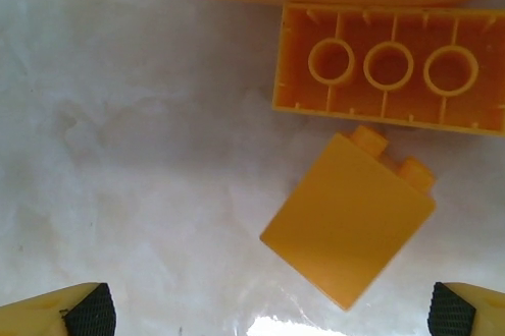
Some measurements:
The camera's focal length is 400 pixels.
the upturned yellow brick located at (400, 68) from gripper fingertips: 73 mm
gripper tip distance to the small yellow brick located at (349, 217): 30 mm
